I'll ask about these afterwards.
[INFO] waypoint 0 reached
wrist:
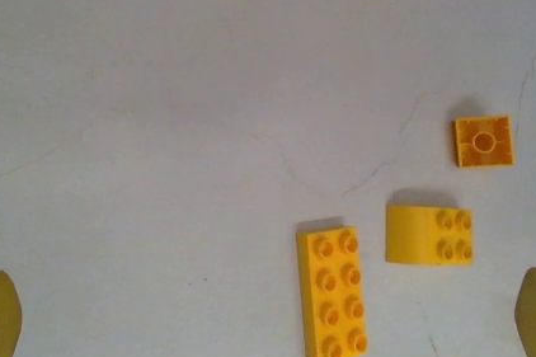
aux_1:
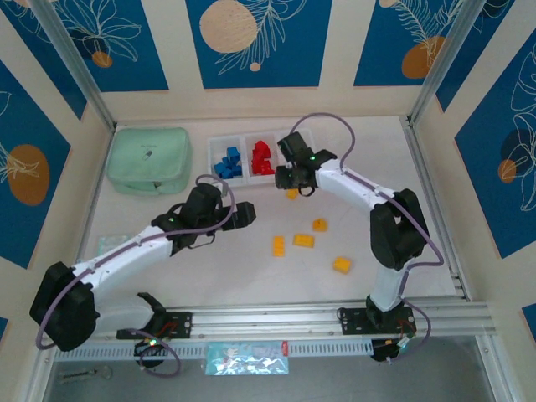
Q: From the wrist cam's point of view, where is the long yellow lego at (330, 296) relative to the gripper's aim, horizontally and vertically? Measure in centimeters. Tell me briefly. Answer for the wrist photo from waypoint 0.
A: About 3.3 cm right and 11.6 cm down.
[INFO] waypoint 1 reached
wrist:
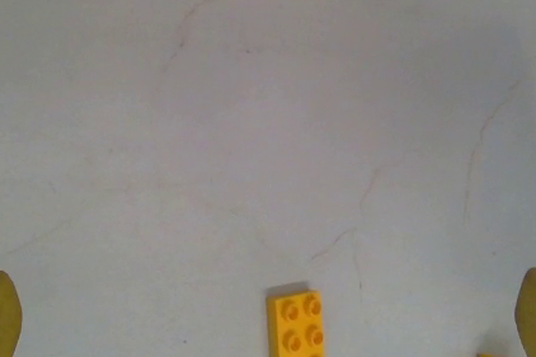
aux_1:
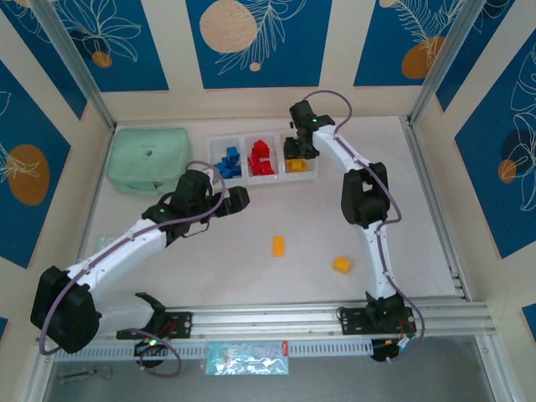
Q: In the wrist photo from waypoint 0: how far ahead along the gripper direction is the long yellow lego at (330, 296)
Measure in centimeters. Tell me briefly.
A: 11.1 cm forward.
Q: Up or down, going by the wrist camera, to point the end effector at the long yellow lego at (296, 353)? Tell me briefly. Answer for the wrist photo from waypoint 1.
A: Down from the camera's view.
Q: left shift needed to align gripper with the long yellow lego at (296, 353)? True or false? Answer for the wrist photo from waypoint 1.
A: false
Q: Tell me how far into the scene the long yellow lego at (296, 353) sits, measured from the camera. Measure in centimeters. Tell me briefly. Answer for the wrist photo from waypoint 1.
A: 27.1 cm.
